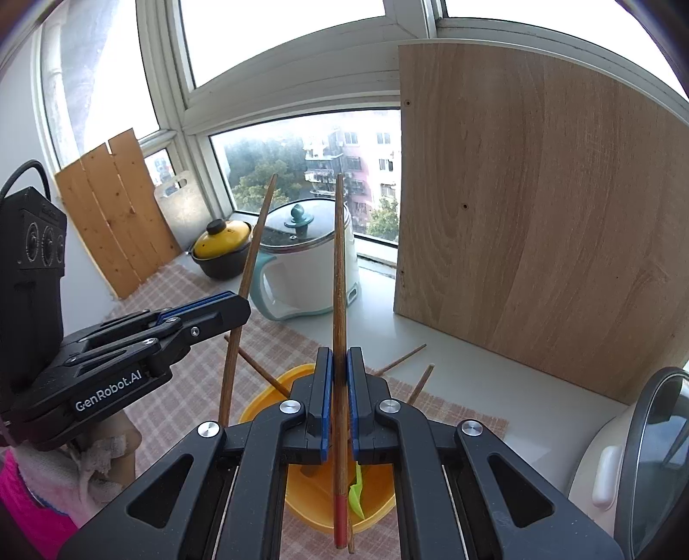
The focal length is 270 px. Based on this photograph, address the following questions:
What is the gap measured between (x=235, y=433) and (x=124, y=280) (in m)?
0.811

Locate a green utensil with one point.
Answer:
[356, 496]

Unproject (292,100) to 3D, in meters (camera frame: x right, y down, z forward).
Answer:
(-0.082, -0.323, 0.371)

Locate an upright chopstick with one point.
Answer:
(339, 267)

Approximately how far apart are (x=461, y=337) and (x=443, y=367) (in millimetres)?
62

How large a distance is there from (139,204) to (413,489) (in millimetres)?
842

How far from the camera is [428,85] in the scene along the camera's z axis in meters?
0.228

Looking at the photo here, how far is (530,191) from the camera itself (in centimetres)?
22.2

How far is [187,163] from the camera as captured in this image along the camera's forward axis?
668 mm

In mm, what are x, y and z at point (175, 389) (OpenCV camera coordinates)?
(-289, 182, 377)

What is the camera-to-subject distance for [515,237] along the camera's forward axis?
0.260 meters

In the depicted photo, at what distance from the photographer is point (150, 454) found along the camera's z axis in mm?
281

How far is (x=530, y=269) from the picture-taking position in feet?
0.865

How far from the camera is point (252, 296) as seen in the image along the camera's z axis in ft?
1.311

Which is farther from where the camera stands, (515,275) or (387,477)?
(515,275)

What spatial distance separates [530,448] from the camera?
0.752 ft

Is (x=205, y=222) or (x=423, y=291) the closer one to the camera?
(x=423, y=291)

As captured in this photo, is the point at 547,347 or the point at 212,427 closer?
the point at 212,427

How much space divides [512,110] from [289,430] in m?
0.324

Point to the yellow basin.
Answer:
(319, 491)
